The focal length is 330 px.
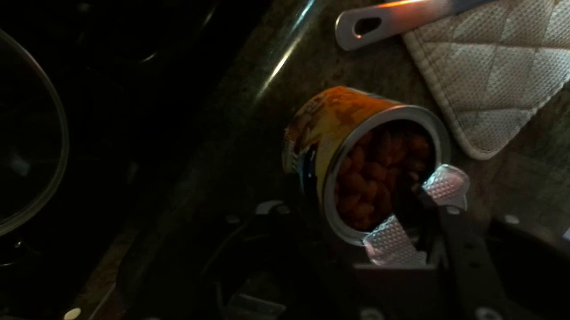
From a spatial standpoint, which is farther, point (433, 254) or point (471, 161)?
point (471, 161)

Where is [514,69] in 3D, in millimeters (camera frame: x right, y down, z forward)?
(185, -75, 266)

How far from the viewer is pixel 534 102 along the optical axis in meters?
0.294

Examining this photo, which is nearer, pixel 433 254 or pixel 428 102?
pixel 433 254

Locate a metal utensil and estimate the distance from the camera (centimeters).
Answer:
(378, 26), 20.3 centimeters

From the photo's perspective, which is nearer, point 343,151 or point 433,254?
point 433,254

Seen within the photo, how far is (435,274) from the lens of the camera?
0.095 metres

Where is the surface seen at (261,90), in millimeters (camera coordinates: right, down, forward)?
(-16, -45, 205)

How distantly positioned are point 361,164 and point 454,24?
129mm

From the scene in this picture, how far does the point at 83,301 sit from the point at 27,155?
8.77 inches

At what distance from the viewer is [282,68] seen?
8.06 inches

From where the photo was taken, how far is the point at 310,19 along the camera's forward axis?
0.201 m

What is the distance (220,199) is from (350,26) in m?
0.137

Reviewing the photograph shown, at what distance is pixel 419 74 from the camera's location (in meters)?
0.244

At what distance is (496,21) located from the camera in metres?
0.240

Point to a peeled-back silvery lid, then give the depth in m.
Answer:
(392, 244), 0.196 m

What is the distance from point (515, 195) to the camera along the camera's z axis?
364 millimetres

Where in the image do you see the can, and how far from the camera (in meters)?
[343,109], 0.181 meters

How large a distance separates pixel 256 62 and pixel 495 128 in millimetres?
219

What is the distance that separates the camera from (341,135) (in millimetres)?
166
